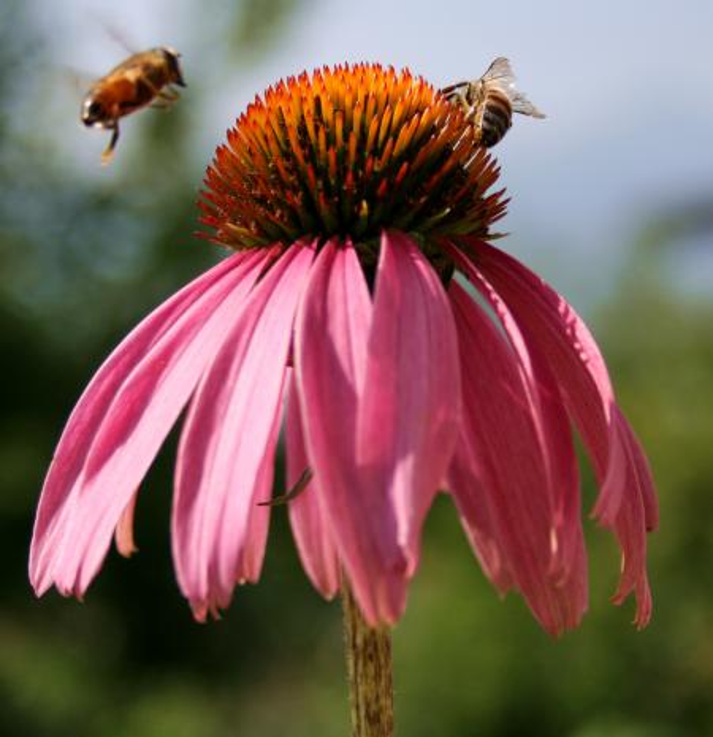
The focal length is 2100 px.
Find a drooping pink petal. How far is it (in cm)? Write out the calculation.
Position in the image: (336, 428)
Edges: (320, 251), (374, 622)
Apparent span = √((374 − 320)² + (622 − 251)²) = 375 px
Real span ≈ 3.9 cm
Distance from the camera = focal length × real span ÷ apparent span = 2100 × 3.9 ÷ 375 = 21.8 cm
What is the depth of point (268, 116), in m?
0.278
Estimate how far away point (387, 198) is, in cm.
26.3
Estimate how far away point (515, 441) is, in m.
0.243
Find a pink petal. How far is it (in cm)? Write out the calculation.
Position in the image: (382, 403)
Edges: (379, 622), (382, 238)
Apparent span = √((382 − 379)² + (622 − 238)²) = 384 px
Real span ≈ 4.0 cm
Distance from the camera = focal length × real span ÷ apparent span = 2100 × 4.0 ÷ 384 = 21.9 cm
